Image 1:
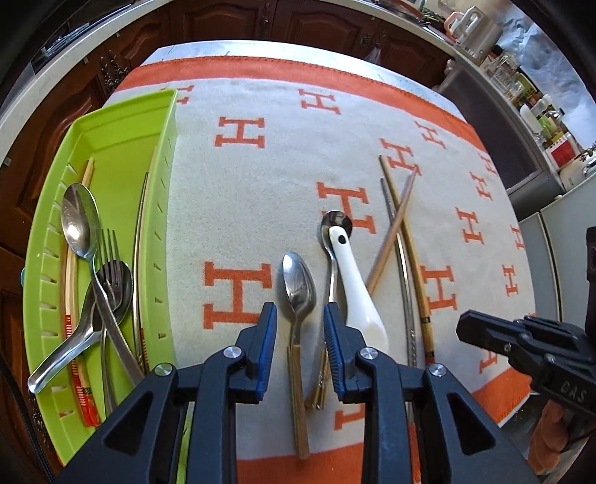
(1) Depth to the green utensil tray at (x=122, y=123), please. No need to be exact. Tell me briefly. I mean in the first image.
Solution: Looks like 14 centimetres.
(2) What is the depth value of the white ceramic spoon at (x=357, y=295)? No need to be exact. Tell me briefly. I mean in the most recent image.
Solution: Depth: 15 centimetres.
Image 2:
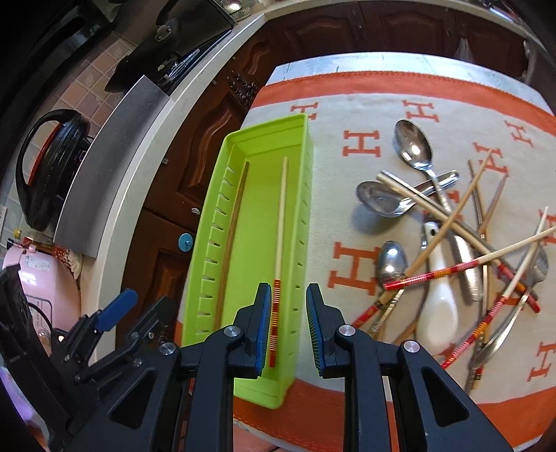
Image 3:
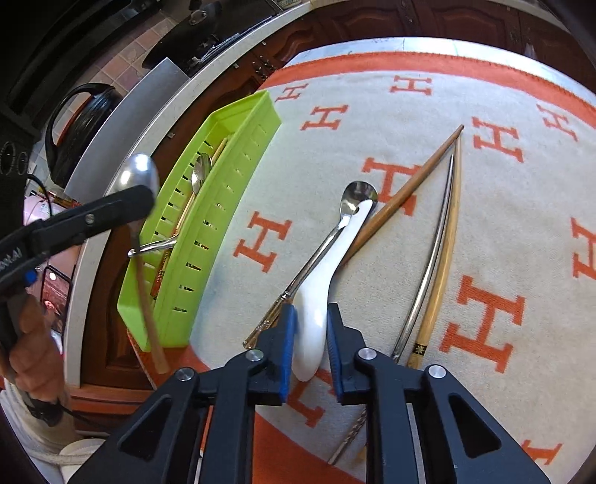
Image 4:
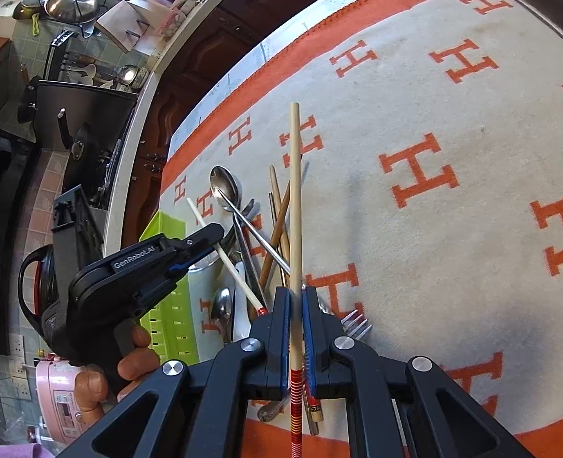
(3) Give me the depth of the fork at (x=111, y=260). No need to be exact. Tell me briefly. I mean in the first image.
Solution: The depth is 13 centimetres.
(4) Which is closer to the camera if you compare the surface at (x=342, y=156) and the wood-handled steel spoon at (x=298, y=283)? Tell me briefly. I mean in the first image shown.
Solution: Pretty sure it's the wood-handled steel spoon at (x=298, y=283).
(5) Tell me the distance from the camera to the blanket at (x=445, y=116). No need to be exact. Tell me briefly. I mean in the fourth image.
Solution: That's 14 centimetres.
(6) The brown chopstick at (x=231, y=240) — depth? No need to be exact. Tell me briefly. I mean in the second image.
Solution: The depth is 25 centimetres.
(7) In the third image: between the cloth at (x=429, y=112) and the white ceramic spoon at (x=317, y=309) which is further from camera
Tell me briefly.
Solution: The cloth is farther.
